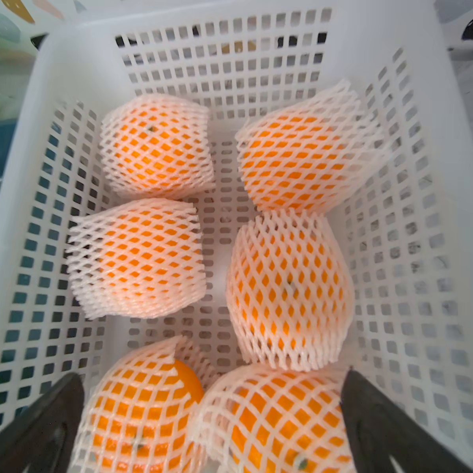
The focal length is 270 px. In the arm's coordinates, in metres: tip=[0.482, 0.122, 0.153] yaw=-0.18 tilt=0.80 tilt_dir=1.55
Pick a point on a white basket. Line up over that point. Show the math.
White basket: pixel (248, 58)
Where the gripper would land: (234, 362)
Error right in the image ~ 0.016 m
Error up in the image ~ 0.211 m
Image right, in the arm's axes = (cos(yaw), sin(yaw)) = (cos(-0.18), sin(-0.18)) = (0.984, -0.179)
Image up, in the arm's axes = (-sin(yaw), cos(yaw)) = (0.179, 0.984)
Move = error right * image right + error up * image up = 0.016 * (0.984, -0.179) + 0.211 * (0.179, 0.984) = (0.054, 0.205) m
New position = tip + move = (0.482, 0.122) + (0.054, 0.205) = (0.536, 0.327) m
Length of the move = sqrt(0.054**2 + 0.205**2) = 0.212 m
Already lined up (within 0.02 m)? 0.212 >= 0.02, so no
